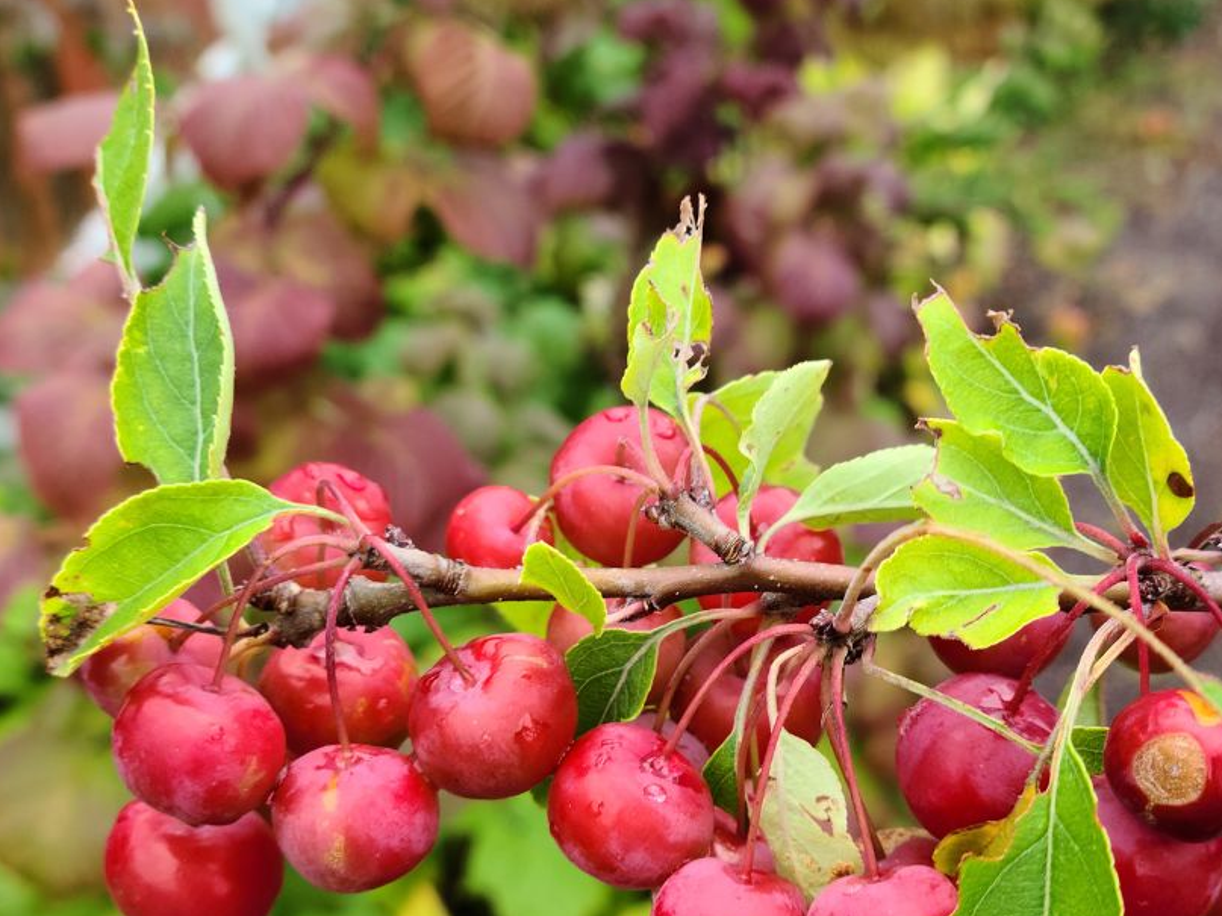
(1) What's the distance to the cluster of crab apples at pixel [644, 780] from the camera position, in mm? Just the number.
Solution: 272
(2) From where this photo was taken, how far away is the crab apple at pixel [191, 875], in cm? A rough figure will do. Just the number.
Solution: 29
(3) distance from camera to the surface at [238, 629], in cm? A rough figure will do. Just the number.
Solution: 28
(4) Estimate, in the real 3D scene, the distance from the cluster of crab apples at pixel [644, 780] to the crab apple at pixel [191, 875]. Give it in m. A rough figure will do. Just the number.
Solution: 0.07
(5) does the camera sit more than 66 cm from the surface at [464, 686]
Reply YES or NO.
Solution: NO
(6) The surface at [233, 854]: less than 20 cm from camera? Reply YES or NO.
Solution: NO
